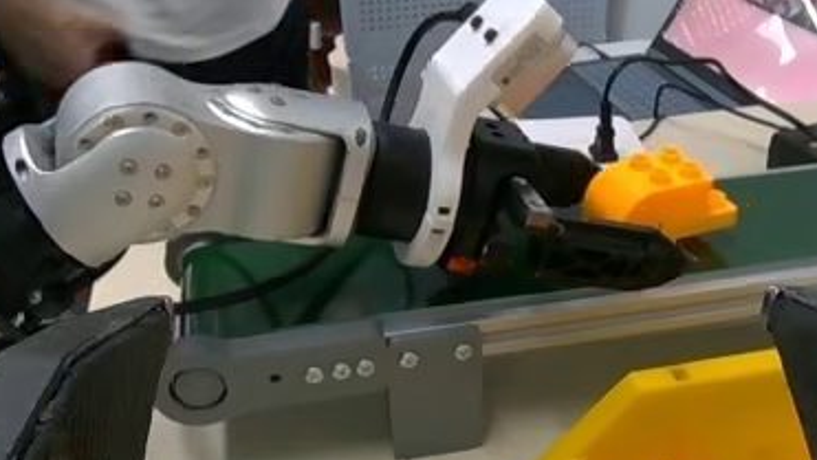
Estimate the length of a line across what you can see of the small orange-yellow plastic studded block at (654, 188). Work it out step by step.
Real size: about 6.2 cm
Edge pixels: (598, 174), (737, 209)
Apparent size = sqrt((737 - 598)^2 + (209 - 174)^2) = 143 px
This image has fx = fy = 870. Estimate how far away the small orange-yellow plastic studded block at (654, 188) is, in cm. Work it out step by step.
Depth = focal length * real size / apparent size = 870 * 6.2 / 143 = 37.7 cm
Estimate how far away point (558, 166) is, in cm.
38.4
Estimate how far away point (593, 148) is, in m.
0.599
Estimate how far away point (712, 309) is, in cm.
37.2
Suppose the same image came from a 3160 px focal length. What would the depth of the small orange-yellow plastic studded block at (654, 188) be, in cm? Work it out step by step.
Depth = focal length * real size / apparent size = 3160 * 6.2 / 143 = 137.0 cm
